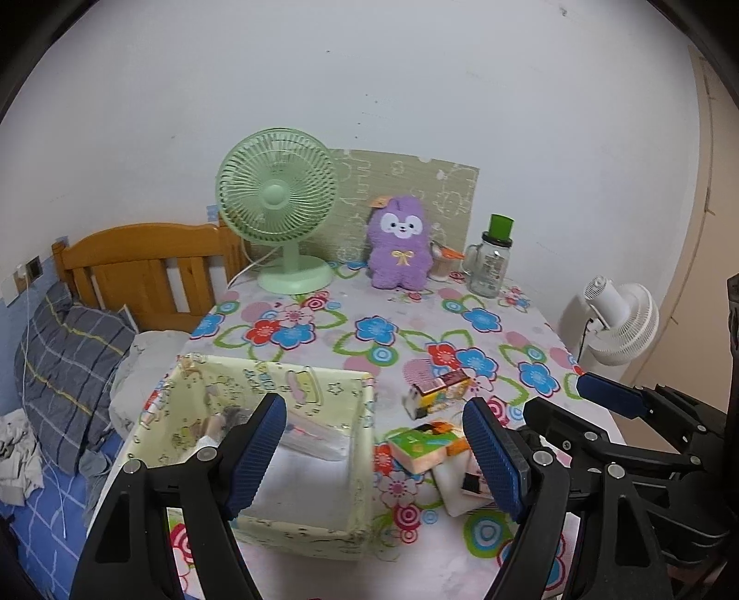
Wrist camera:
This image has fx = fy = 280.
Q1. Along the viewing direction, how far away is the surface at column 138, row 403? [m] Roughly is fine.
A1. Estimated at 0.38 metres.

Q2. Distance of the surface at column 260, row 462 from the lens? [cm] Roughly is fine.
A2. The depth is 8 centimetres.

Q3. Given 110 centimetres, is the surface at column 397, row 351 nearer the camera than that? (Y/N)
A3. Y

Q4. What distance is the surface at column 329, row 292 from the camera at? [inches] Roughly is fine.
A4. The surface at column 329, row 292 sits about 23 inches away.

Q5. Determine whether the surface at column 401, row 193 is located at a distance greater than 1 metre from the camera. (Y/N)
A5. N

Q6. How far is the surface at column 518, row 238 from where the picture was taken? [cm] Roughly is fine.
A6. Depth: 69 centimetres.

